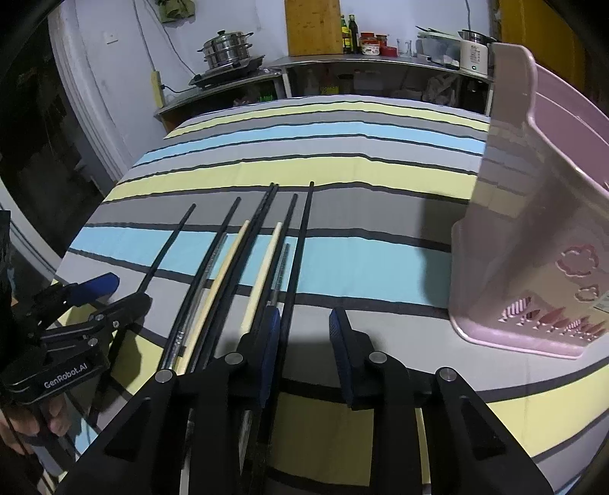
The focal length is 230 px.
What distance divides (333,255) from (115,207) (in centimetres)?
33.5

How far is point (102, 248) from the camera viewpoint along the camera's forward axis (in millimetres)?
214

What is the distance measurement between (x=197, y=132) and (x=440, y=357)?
484 millimetres

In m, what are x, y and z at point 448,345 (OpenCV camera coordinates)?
(0.081, 0.050, 0.105)

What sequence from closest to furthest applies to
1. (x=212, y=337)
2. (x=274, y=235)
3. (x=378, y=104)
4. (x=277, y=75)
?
(x=212, y=337), (x=274, y=235), (x=378, y=104), (x=277, y=75)

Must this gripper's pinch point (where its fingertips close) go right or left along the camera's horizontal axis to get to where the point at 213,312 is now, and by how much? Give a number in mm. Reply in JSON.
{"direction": "left", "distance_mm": 59}

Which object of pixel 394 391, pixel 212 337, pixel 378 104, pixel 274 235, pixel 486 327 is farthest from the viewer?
pixel 378 104

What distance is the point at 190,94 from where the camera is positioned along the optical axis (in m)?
0.927

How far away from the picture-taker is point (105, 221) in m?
0.250

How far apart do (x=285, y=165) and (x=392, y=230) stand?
133 millimetres

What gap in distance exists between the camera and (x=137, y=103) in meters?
0.781

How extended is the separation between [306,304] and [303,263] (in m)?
0.029

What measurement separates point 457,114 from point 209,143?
1.410ft

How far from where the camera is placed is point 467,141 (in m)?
0.228

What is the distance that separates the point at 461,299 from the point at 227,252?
0.161m

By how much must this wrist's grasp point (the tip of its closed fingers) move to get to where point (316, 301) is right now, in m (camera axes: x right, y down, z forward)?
(0.007, -0.010, 0.007)

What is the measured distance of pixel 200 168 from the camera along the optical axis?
26.7cm

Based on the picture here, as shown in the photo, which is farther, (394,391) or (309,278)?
(309,278)

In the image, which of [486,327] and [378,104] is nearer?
[486,327]

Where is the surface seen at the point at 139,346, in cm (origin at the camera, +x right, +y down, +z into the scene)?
(-12.2, 6.7, 13.3)

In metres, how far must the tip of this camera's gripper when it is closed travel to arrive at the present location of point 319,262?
0.041

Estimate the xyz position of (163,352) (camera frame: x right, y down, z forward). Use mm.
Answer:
(-95, 65, 129)

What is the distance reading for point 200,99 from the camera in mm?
1001

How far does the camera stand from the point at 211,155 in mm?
282

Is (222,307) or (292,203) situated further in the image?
(292,203)

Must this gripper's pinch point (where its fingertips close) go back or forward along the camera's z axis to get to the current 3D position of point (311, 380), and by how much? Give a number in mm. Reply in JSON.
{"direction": "back", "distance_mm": 20}

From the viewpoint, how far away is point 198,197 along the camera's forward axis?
0.225 meters
